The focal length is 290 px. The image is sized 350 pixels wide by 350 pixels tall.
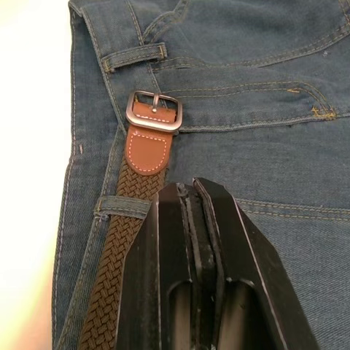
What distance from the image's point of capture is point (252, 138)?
6.83 inches

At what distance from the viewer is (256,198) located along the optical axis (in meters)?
0.155

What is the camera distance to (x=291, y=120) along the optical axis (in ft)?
0.606

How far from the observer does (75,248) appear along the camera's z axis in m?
0.127

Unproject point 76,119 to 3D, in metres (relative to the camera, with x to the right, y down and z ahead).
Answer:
(-0.057, -0.032, 0.164)

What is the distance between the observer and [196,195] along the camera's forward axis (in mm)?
81

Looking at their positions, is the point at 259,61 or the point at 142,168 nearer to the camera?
the point at 142,168

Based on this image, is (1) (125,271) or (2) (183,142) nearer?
(1) (125,271)

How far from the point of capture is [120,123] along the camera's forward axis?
16.1 centimetres

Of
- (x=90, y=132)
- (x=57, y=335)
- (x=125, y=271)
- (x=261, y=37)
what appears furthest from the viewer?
(x=261, y=37)

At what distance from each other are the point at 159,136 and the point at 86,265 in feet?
0.231

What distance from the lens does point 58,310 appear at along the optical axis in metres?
0.116

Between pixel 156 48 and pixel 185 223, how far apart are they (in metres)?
0.152

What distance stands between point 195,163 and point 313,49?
15.1 centimetres

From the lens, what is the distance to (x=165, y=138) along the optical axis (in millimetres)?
148

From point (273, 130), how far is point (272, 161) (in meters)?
0.025

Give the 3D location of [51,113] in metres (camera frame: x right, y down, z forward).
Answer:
(-0.074, -0.036, 0.167)
